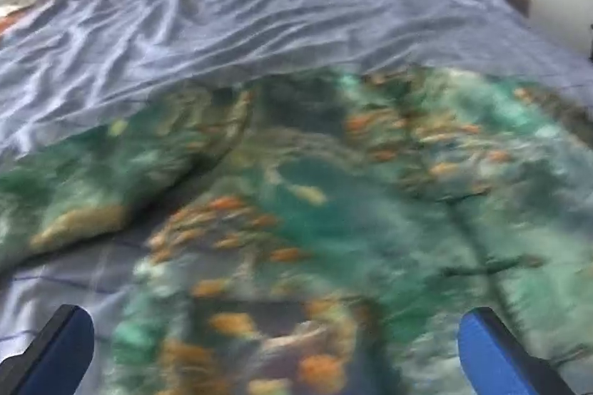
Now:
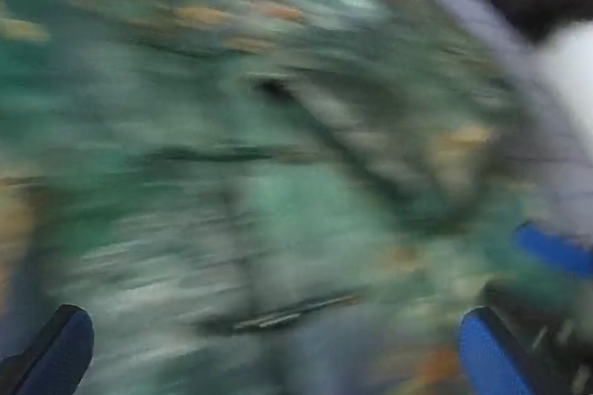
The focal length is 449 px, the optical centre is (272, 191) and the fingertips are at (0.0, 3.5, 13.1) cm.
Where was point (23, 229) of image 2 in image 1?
[354, 331]
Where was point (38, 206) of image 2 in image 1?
[364, 314]
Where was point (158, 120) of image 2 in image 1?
[437, 250]
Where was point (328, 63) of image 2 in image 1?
[540, 189]
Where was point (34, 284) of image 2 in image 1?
[377, 366]
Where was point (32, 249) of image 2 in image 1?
[366, 343]
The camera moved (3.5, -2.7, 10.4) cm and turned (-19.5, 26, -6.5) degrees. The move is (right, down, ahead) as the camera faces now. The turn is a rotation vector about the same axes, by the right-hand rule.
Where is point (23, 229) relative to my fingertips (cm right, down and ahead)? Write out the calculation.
Match in image 1: (354, 331)
Lens distortion: too large to triangulate
Depth by eye ≈ 17.7 cm
Right of the camera ≈ -11.0 cm
Down from the camera ≈ 1.7 cm
From the fingertips = (right, down, depth) − fingertips = (-11.0, 1.7, 17.7) − (0.0, 3.5, 13.1) = (-11.0, -1.8, 4.6) cm
Is that point where the fingertips would close? no
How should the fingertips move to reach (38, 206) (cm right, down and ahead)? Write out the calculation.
Match in image 1: (364, 314)
Lens distortion: too large to triangulate
Depth by eye ≈ 18.7 cm
Right of the camera ≈ -10.8 cm
Down from the camera ≈ 0.7 cm
From the fingertips = (right, down, depth) − fingertips = (-10.8, 0.7, 18.7) − (0.0, 3.5, 13.1) = (-10.8, -2.8, 5.6) cm
Is that point where the fingertips would close? no
